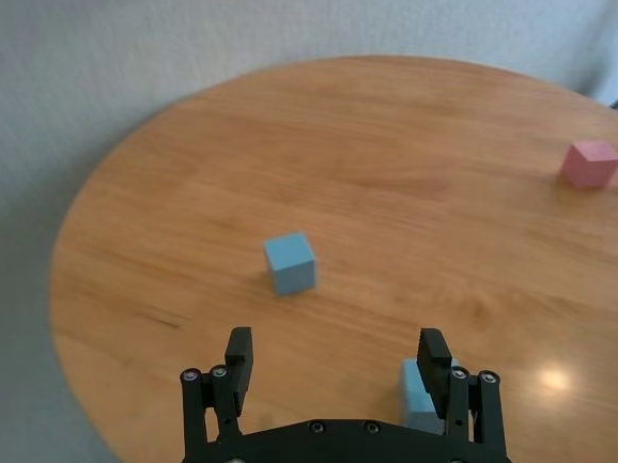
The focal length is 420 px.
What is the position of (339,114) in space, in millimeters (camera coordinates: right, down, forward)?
(36, -136, 490)

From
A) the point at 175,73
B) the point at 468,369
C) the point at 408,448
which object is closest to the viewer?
the point at 408,448

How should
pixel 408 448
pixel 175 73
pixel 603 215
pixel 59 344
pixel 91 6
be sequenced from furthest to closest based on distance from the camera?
pixel 175 73, pixel 91 6, pixel 603 215, pixel 59 344, pixel 408 448

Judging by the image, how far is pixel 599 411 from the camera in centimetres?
23.7

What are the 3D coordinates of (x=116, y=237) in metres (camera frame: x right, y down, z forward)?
(-0.166, 0.005, 0.359)

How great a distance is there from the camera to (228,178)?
412 mm

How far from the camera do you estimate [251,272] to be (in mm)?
324

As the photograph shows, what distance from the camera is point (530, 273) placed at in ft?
1.020

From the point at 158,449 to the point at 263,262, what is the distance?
0.482 feet

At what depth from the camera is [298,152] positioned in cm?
43.9

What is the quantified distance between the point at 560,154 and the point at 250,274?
0.329 metres

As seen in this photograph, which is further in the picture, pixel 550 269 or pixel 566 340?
pixel 550 269

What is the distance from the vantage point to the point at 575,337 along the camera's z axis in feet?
0.889

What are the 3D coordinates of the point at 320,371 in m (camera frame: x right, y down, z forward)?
(0.007, 0.088, 0.263)

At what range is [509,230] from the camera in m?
0.344

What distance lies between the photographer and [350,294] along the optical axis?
0.304 meters

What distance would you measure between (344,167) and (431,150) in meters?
0.094

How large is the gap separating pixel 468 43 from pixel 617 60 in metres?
1.112

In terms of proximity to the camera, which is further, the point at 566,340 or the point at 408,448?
the point at 566,340

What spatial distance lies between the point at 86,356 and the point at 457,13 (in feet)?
2.823

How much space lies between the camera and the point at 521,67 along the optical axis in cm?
111.2

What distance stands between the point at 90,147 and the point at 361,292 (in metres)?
0.383

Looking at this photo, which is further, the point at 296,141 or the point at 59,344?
the point at 296,141
